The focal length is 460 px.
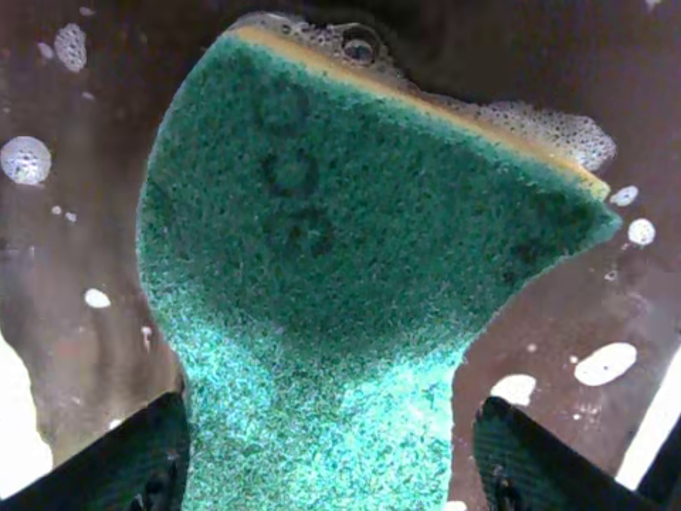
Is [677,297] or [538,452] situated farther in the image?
[677,297]

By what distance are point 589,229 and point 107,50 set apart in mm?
86

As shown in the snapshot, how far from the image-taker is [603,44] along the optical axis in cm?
8.3

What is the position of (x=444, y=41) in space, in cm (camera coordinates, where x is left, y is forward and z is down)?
(-1.8, 8.1, -3.7)

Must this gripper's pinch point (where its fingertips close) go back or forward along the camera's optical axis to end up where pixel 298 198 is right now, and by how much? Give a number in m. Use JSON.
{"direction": "back", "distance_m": 0.025}

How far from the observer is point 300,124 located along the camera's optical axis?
0.066 m

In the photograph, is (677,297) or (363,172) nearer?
(363,172)

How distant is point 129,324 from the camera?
107mm

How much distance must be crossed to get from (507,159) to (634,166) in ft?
0.148

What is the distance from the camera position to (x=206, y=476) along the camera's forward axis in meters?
0.096

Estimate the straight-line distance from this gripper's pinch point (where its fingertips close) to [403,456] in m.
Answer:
0.017

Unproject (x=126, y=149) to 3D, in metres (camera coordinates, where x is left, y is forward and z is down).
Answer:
(0.042, 0.089, -0.021)

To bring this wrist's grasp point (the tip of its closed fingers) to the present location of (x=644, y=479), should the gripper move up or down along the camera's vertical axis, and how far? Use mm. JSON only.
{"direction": "down", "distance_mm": 32}

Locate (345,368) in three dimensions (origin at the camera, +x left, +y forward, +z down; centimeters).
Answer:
(-0.1, 8.4, 2.1)

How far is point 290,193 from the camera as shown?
0.230 feet

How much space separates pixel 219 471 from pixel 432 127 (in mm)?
80

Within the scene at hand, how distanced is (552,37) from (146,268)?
3.24 inches

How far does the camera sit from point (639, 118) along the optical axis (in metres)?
0.089

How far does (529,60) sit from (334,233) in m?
0.049

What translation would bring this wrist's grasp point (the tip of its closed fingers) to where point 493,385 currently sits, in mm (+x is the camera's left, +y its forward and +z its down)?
(-41, 23, -1)

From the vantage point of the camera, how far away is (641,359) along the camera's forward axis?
11.6cm

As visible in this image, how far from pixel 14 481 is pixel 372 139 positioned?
0.468ft

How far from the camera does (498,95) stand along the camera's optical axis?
8.5cm

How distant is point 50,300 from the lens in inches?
4.07
